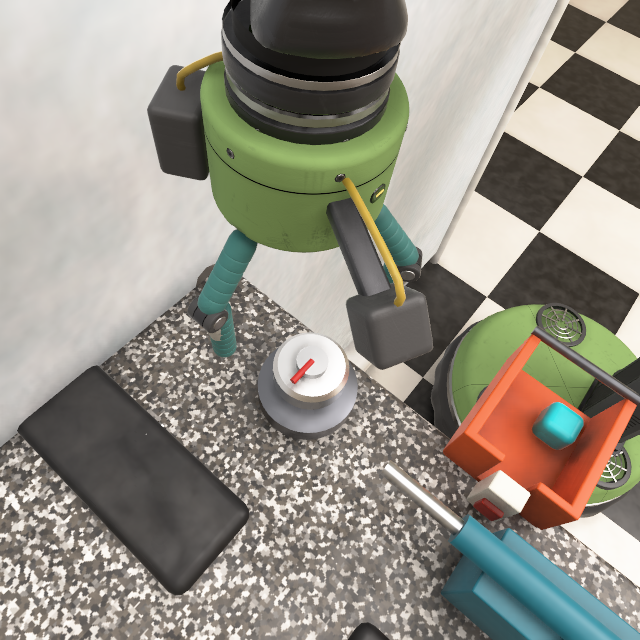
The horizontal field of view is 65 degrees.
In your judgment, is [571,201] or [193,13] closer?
[193,13]

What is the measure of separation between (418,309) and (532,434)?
37.9 centimetres

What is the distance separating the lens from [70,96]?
29.4 centimetres

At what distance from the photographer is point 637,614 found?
42.7 centimetres

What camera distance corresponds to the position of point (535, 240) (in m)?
1.833

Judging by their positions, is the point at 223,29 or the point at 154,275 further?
the point at 154,275

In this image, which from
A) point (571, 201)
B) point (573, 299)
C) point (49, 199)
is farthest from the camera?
point (571, 201)

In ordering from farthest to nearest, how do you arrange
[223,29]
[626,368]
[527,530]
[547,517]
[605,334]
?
[605,334], [626,368], [527,530], [547,517], [223,29]

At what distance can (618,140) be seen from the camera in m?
2.163

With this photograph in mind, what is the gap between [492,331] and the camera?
1.340m

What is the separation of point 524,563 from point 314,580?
0.168m

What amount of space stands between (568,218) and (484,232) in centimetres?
35.7

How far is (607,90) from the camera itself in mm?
2338

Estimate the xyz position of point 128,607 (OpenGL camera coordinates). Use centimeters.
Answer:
(-15.1, -22.7, -39.5)

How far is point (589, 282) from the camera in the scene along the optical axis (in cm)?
175.9

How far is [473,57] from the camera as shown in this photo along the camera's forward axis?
0.802 meters

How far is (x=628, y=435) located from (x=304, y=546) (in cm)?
100.1

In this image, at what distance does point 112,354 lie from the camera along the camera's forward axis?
49.8 cm

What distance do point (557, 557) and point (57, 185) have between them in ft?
1.634

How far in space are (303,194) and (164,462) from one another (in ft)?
1.098

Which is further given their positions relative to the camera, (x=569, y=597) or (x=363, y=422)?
(x=363, y=422)

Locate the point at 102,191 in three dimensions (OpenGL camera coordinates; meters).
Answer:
(-0.156, 0.092, -0.358)

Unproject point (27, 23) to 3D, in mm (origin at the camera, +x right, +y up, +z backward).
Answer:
(-147, 149, -252)
